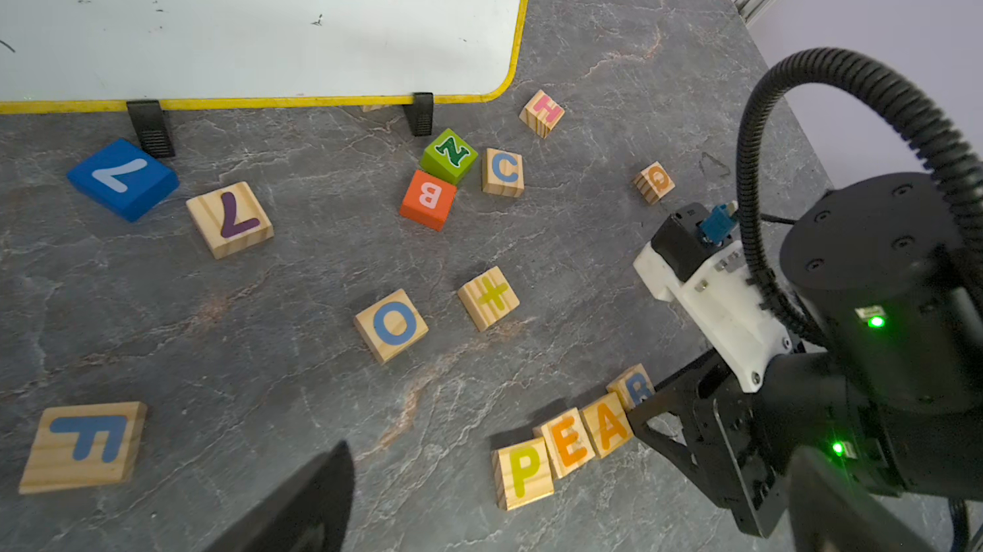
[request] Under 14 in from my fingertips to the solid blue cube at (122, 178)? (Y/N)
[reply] Y
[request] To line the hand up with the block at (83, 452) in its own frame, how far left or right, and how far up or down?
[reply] It's 7.8 in to the left and 2.9 in down.
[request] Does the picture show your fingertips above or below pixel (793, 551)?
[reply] In the picture, the fingertips are above pixel (793, 551).
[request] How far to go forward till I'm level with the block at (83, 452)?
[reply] The block at (83, 452) is 2.5 in ahead.
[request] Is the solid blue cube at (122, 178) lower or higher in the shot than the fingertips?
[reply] The solid blue cube at (122, 178) is higher in the shot.
